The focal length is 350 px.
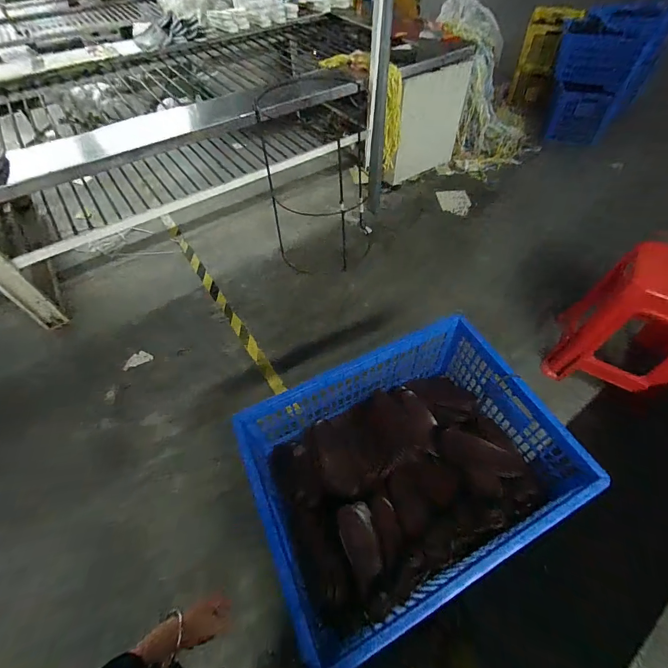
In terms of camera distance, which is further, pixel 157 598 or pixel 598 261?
pixel 598 261

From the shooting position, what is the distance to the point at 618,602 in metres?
1.085

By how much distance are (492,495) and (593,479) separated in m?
0.304

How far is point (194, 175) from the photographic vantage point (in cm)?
204.1

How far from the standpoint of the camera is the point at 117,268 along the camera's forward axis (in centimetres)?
200.0

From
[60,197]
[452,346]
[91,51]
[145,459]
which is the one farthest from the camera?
[91,51]

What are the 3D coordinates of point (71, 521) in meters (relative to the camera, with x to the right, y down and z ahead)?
(-0.976, 0.697, 1.396)

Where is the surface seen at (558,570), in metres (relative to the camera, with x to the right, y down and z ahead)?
(0.748, 0.778, 1.171)

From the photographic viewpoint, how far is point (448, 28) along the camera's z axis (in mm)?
2050

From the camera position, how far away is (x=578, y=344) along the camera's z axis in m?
1.392

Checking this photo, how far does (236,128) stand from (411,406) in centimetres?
183.5

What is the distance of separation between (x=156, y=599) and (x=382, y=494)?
972 mm

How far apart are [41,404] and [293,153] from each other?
75.18 inches

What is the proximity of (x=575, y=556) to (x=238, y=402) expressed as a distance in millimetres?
1413

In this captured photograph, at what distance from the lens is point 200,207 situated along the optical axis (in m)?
2.145

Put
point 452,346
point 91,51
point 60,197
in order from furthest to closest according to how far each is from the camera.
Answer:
point 91,51, point 60,197, point 452,346

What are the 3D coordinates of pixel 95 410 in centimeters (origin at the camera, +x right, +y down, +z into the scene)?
(-126.5, 40.1, 195.0)

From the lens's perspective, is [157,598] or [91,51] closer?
[157,598]

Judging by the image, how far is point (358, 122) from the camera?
177.3 centimetres

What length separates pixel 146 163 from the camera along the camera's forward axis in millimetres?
1885

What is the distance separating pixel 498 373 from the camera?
1106 millimetres

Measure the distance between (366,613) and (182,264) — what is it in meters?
1.931

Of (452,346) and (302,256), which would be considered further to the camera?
(302,256)
